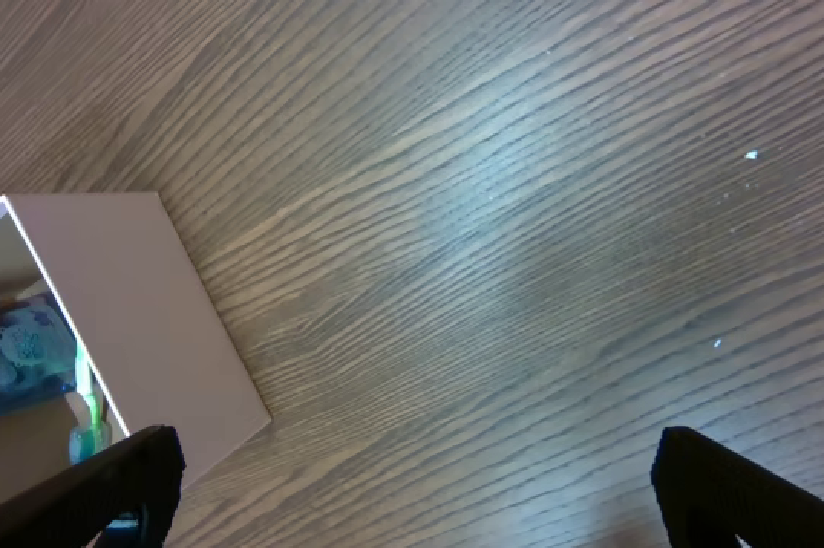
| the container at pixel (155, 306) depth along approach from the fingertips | 7.9 inches |
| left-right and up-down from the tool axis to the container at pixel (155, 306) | left by 6.3 inches, down by 3.0 inches |
